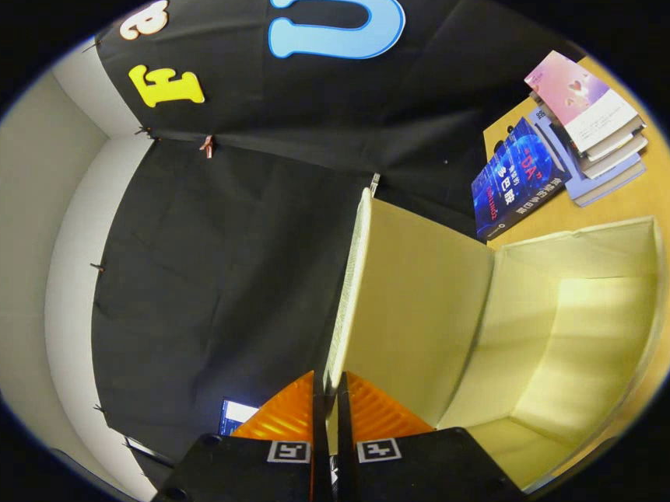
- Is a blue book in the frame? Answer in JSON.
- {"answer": true}
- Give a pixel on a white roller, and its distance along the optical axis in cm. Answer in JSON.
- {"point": null, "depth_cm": null}
